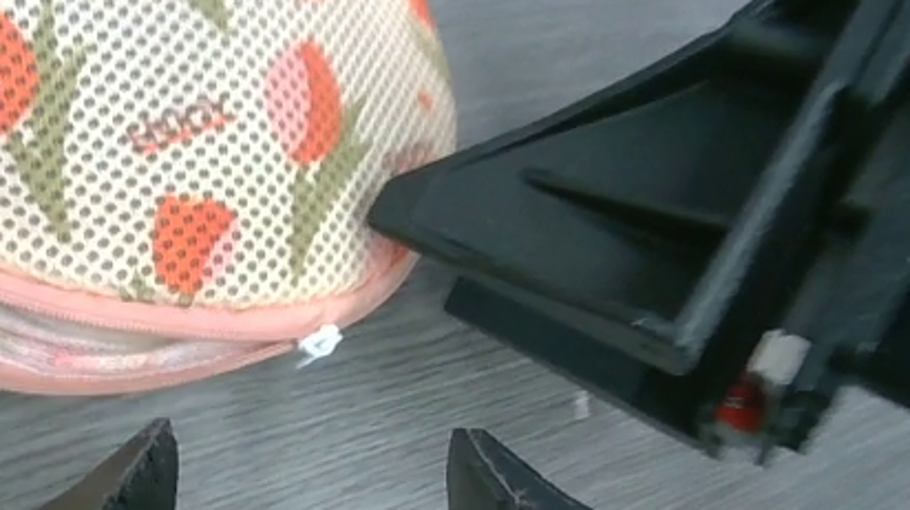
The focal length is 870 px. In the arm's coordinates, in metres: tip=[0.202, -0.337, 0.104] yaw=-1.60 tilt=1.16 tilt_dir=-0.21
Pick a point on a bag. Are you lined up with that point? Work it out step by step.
Bag: at (56, 89)
Where the gripper would land if lowered vertically: (191, 487)
Offset right in the image: about -0.046 m
Offset up in the image: about 0.074 m
Image right, in the arm's axes = (cos(yaw), sin(yaw)) = (cos(-1.60), sin(-1.60)) = (-0.029, -1.000)
Image up, in the arm's axes = (-sin(yaw), cos(yaw)) = (1.000, -0.029)
Move = offset right * image right + offset up * image up = -0.046 * (-0.029, -1.000) + 0.074 * (1.000, -0.029) = (0.075, 0.044) m
New position = tip + move = (0.202, -0.337) + (0.075, 0.044) = (0.277, -0.293) m
Length of the move = sqrt(0.075^2 + 0.044^2) = 0.087 m
Lined up (within 0.02 m)? 0.087 >= 0.02, so no
